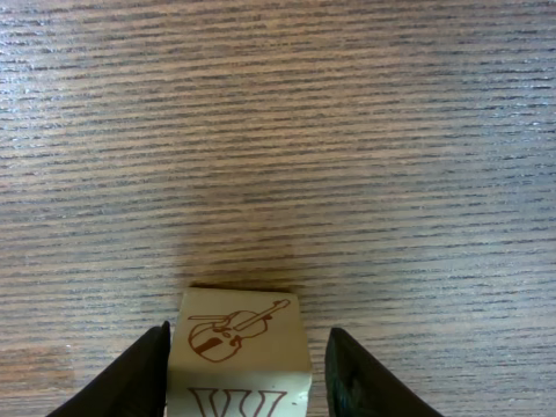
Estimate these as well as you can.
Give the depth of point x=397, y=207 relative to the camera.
About 0.101 meters.
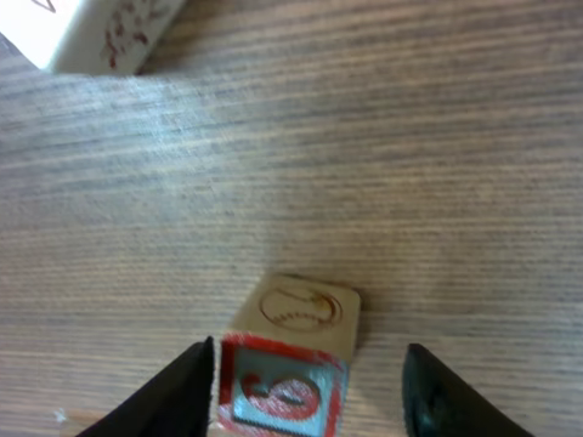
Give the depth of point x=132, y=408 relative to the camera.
About 0.064 meters.
